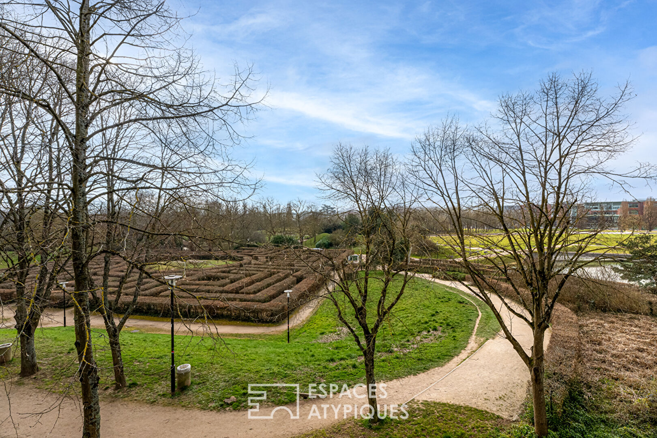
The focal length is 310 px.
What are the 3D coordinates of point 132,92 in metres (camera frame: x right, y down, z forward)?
(-2.28, -1.47, 3.62)

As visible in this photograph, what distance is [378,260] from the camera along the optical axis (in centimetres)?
812

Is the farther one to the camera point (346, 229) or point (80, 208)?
point (346, 229)

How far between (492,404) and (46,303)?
924 centimetres

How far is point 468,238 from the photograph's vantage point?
9.61 metres

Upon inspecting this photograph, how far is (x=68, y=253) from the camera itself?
3748mm

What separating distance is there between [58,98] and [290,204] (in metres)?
40.2

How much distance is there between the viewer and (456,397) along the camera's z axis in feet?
26.6

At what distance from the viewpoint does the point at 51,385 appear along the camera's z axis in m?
8.45

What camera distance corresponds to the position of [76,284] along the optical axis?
392 centimetres

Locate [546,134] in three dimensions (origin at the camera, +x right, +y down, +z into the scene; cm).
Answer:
(502, -194, 717)

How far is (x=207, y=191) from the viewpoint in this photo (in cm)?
392

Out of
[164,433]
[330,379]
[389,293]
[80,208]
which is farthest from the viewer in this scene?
[389,293]

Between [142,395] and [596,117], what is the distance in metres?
12.6

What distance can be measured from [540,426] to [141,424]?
8.50 metres

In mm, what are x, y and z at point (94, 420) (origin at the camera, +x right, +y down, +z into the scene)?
(-3140, 2700, 4180)

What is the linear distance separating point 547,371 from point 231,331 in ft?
38.2

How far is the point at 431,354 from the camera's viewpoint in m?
10.8

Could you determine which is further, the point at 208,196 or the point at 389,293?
the point at 389,293

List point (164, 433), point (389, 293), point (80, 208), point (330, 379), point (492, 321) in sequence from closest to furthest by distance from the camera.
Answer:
point (80, 208), point (164, 433), point (330, 379), point (492, 321), point (389, 293)

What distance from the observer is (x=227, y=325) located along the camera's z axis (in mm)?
14734

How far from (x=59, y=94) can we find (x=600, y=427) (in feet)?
39.4

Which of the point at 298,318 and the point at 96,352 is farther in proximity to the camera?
the point at 298,318
